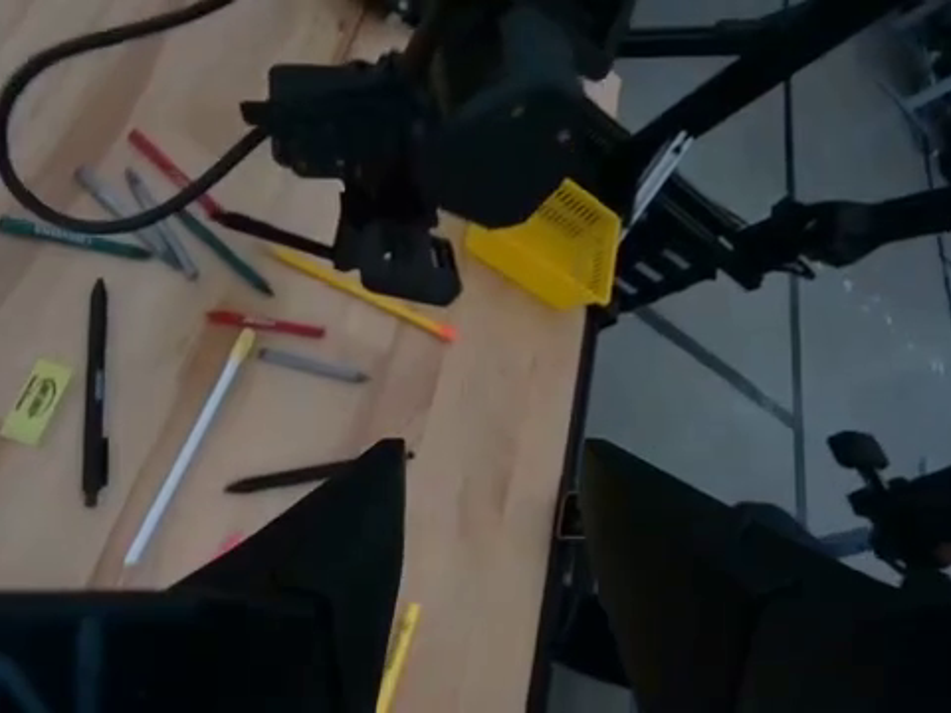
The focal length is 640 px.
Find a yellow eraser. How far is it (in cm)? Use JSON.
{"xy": [28, 418], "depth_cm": 37.1}
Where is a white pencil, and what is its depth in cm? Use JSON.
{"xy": [244, 345], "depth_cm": 45.5}
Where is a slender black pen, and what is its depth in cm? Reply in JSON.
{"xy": [94, 393], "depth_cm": 39.0}
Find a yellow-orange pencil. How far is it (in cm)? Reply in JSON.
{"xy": [314, 270], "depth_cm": 50.7}
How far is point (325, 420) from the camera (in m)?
0.48
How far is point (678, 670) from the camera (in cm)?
7.2
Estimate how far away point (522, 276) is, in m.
0.62
